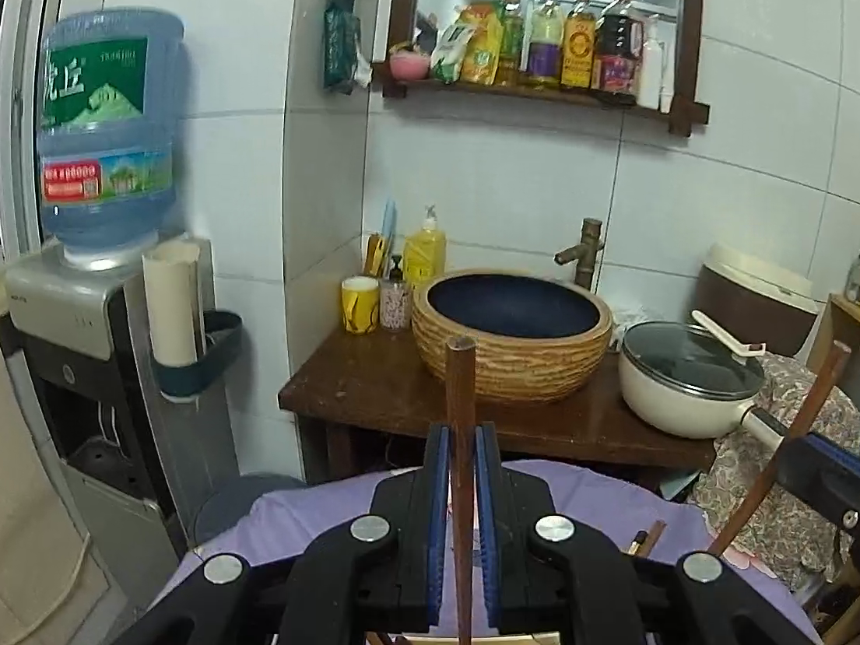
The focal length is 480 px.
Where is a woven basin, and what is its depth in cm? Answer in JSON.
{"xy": [558, 355], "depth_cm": 76.0}
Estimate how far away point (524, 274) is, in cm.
106.5
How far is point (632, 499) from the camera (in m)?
0.614
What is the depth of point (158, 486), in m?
0.680
